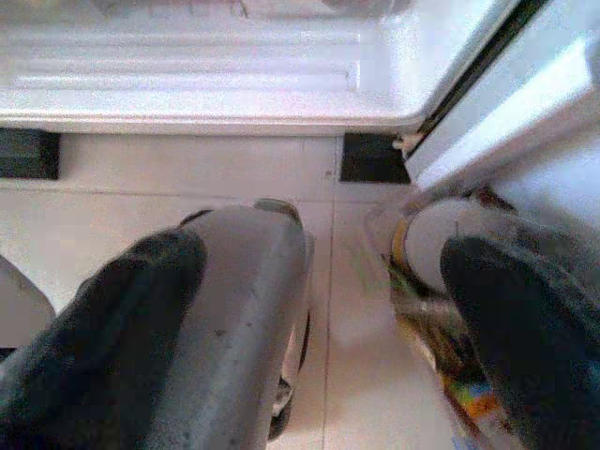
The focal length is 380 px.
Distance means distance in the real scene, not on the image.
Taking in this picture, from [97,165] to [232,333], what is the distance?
559 millimetres

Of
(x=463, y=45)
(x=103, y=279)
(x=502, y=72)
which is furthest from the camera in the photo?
(x=463, y=45)

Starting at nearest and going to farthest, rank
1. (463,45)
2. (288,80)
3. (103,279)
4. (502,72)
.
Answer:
(103,279)
(502,72)
(463,45)
(288,80)

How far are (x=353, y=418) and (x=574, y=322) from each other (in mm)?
533

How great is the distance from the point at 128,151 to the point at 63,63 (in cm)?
13.7

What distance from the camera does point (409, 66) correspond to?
17.10 inches

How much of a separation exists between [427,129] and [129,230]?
43.6 centimetres

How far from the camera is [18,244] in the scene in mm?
571

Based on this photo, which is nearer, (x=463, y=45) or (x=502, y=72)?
(x=502, y=72)

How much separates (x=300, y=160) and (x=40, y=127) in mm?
379

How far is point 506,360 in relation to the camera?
7.6 cm

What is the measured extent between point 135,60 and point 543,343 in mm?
525

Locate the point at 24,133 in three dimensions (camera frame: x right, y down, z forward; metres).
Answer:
(-0.402, -0.127, 0.550)

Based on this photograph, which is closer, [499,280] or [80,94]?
[499,280]

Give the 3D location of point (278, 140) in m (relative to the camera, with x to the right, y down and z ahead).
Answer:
(-0.034, -0.117, 0.552)

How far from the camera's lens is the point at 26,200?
22.62 inches

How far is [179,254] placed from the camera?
85 millimetres

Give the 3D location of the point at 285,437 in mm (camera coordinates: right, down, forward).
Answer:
(-24, 303, 534)

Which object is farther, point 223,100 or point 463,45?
point 223,100

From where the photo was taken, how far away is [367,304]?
0.536m

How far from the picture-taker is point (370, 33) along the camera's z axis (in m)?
0.442

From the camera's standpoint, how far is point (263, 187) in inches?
21.91

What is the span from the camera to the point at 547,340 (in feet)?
0.212
